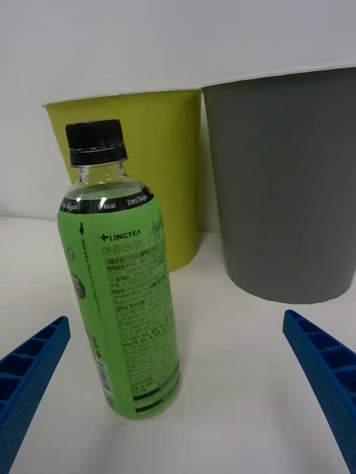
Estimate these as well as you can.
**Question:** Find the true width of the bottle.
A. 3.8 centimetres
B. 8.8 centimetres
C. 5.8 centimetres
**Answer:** C

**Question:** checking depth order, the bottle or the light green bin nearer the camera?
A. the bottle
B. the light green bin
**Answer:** A

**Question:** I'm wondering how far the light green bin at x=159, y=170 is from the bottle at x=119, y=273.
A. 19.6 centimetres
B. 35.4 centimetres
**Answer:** A

